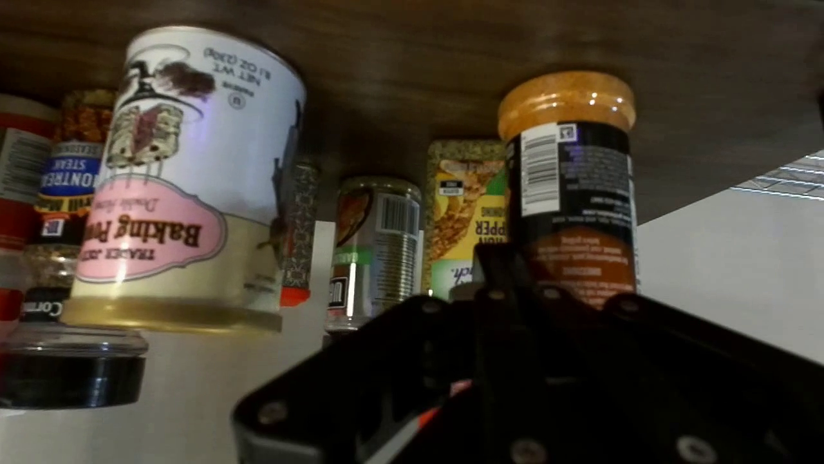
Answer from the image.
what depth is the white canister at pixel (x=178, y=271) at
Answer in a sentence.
In this image, the depth of the white canister at pixel (x=178, y=271) is roughly 5.6 in.
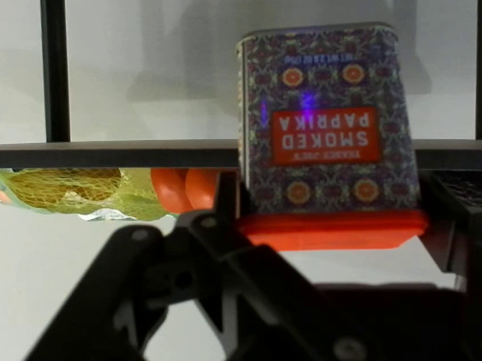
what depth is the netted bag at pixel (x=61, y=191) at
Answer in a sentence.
In this image, the depth of the netted bag at pixel (x=61, y=191) is roughly 15.4 in.
